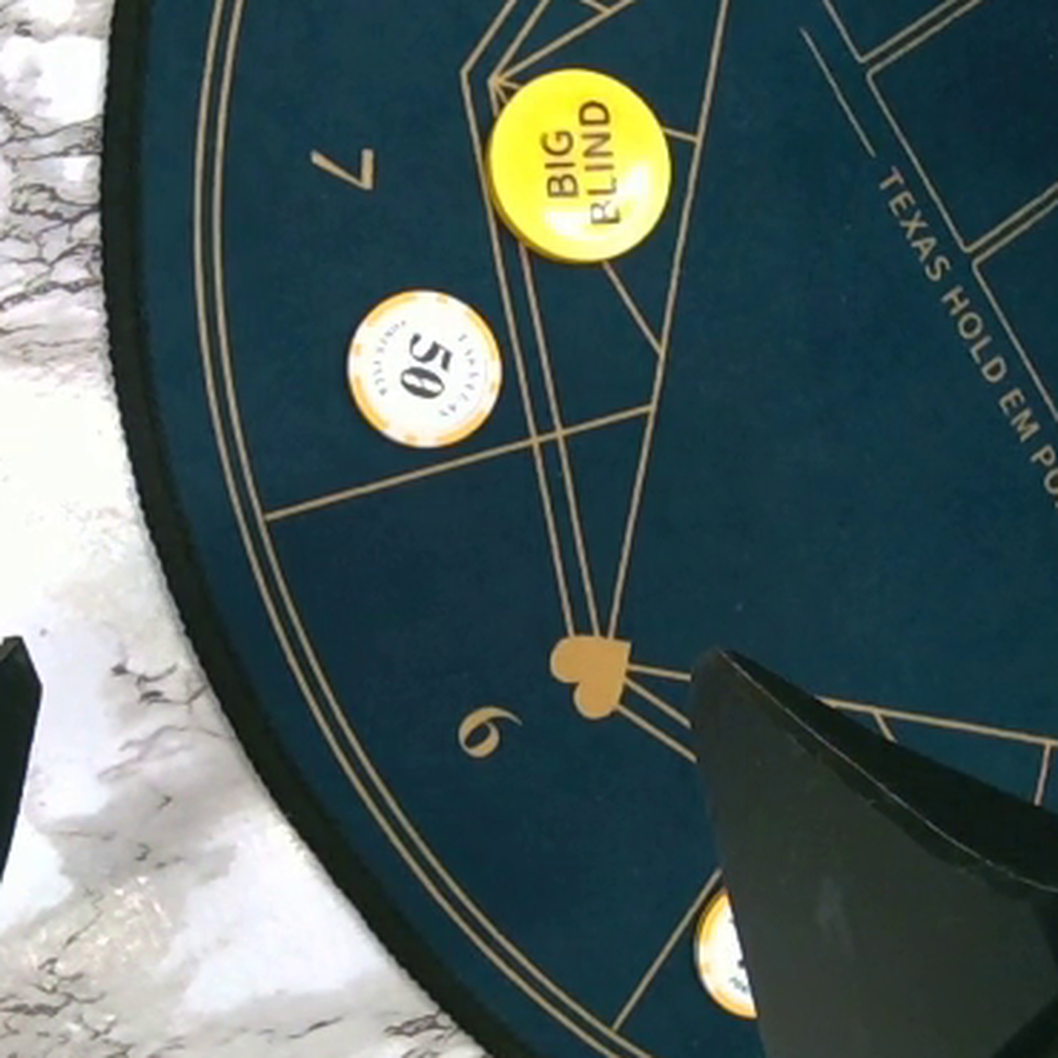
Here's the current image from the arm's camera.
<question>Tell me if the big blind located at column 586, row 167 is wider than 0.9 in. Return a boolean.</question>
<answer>true</answer>
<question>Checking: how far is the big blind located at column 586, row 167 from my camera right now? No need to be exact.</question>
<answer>12 in</answer>
